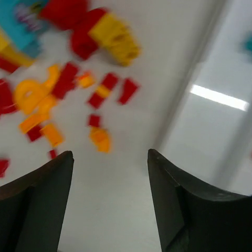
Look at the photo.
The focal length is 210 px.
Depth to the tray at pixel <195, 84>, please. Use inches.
9.8 in.
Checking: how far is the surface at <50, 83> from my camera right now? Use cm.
28.3 cm.
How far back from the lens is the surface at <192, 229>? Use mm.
62 mm.
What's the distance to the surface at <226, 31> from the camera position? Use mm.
239 mm.
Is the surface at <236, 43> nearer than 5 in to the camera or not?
No.
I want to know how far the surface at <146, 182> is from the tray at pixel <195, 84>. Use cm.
14.0 cm.
